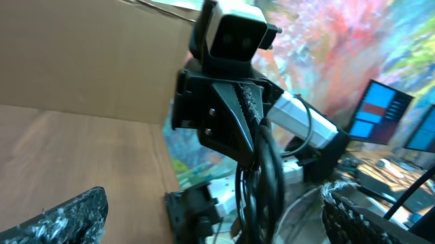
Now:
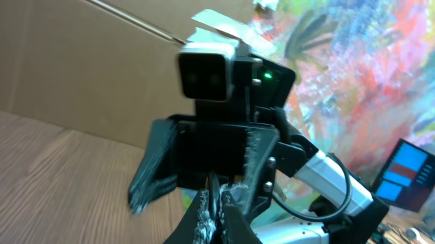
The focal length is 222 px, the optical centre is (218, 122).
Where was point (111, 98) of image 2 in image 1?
[82, 73]
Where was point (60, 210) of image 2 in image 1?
[55, 185]
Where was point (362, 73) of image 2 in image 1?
[332, 18]
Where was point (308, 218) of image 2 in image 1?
[282, 155]
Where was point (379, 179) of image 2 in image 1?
[353, 120]
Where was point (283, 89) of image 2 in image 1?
moved
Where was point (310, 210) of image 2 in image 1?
[286, 150]
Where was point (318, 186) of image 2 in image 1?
[289, 126]
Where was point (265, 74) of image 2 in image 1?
moved
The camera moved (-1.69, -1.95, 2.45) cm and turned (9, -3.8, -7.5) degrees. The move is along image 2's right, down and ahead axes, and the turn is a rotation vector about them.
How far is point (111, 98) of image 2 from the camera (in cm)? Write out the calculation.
In image 1: (82, 73)
Lens distortion: small
With the camera's turn undone = (82, 73) rotated by (-9, 3.8, 7.5) degrees = (110, 94)
Parallax in y = 94 - 98 = -4 px, too small to triangulate
Estimated depth: about 77.3 cm
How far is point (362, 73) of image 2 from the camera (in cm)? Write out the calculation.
In image 1: (332, 18)
Lens distortion: small
With the camera's turn undone = (332, 18) rotated by (-9, 3.8, 7.5) degrees = (355, 71)
Parallax in x = 355 - 362 = -7 px, too small to triangulate
Estimated depth: about 101.7 cm
